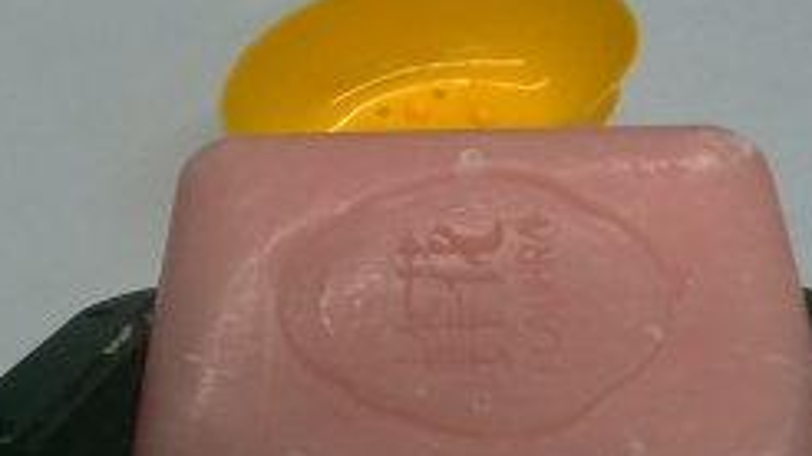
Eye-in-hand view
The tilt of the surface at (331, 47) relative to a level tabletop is 70 degrees.
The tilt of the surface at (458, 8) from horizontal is 68 degrees.
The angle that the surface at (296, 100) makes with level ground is 63 degrees.
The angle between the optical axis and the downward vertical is 35 degrees.
